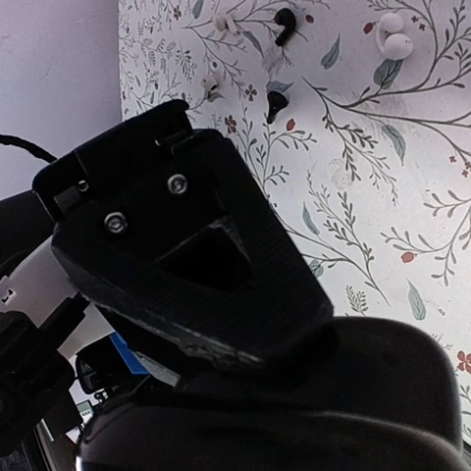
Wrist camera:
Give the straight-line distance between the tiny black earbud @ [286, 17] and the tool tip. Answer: 23.9 cm
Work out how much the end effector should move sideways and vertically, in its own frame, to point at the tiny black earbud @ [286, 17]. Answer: right 2.8 cm, up 14.1 cm
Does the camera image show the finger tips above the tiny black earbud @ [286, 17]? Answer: no
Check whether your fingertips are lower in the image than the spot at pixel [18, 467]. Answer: no
